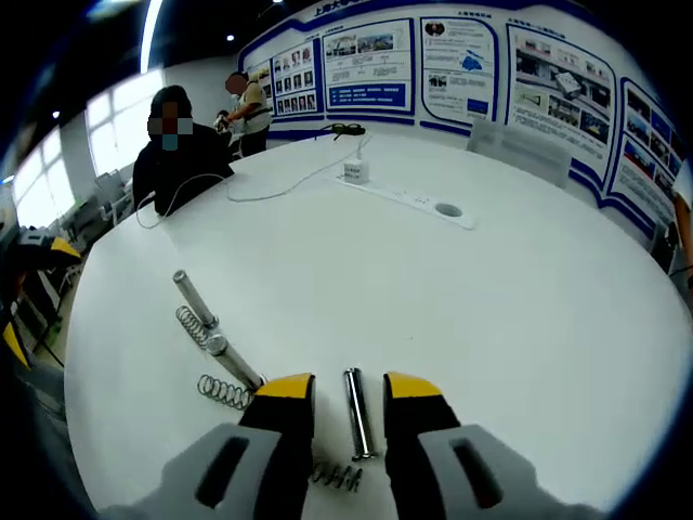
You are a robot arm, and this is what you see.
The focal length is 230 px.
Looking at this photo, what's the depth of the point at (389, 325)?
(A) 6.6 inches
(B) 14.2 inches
(A) 6.6 inches

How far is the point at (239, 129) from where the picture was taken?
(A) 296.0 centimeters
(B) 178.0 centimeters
(B) 178.0 centimeters

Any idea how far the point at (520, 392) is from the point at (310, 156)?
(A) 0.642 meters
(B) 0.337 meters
(A) 0.642 meters

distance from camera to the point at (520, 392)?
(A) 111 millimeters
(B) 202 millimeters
(A) 111 millimeters

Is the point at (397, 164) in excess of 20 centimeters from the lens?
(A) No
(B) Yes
(B) Yes

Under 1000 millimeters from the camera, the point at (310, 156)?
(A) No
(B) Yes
(B) Yes

